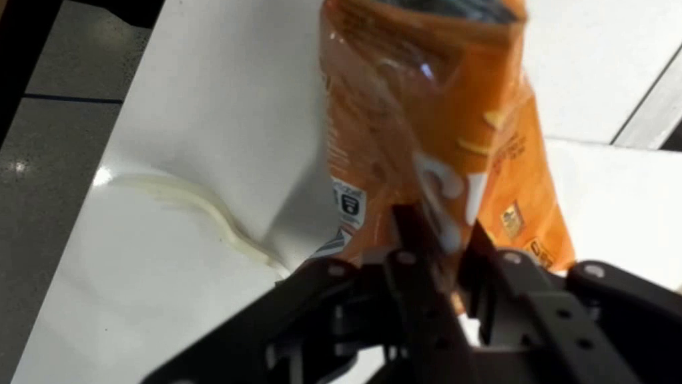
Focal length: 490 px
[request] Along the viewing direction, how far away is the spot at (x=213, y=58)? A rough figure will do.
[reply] approx. 22 centimeters
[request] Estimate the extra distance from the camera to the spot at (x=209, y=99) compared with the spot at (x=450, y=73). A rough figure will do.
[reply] approx. 10 centimeters
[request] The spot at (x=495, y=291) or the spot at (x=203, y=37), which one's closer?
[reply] the spot at (x=495, y=291)
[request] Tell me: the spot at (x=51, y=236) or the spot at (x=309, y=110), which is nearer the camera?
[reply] the spot at (x=309, y=110)
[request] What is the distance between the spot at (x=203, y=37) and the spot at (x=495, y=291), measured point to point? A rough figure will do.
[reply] approx. 17 centimeters
